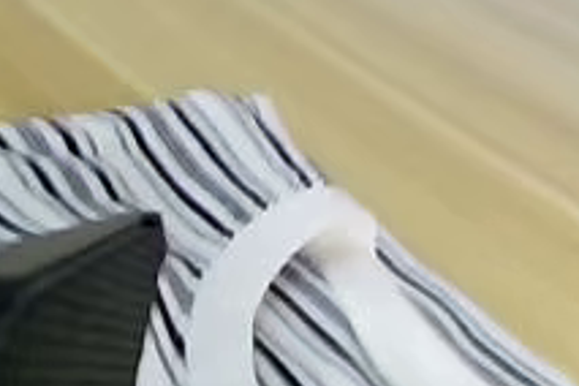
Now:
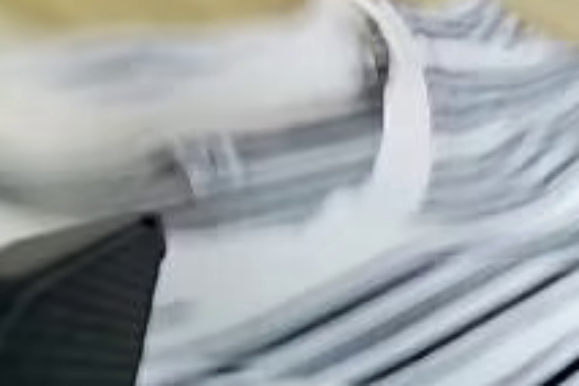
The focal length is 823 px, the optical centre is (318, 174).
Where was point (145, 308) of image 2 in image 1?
on the gripper
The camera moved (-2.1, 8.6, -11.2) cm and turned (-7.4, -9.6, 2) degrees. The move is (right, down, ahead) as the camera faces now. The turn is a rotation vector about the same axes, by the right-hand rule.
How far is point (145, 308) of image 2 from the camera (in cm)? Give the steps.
Same point in image 1: it moves with the camera, so can't triangulate
Depth by eye ≈ 9.8 cm
